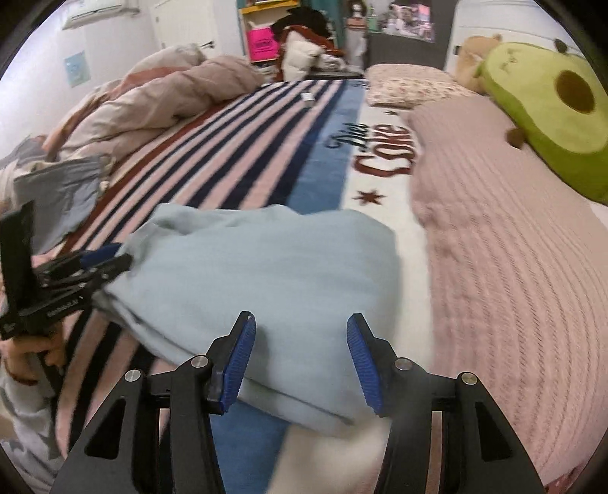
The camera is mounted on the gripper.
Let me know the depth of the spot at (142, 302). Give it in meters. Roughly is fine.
Roughly 0.16 meters.
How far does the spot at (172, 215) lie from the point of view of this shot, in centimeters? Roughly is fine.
The spot at (172, 215) sits about 24 centimeters away.
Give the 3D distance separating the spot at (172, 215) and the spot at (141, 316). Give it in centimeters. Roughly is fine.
My estimate is 13 centimeters.
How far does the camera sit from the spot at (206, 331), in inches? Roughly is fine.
It's 6 inches away.
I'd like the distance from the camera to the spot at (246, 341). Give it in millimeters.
101 millimeters or so.
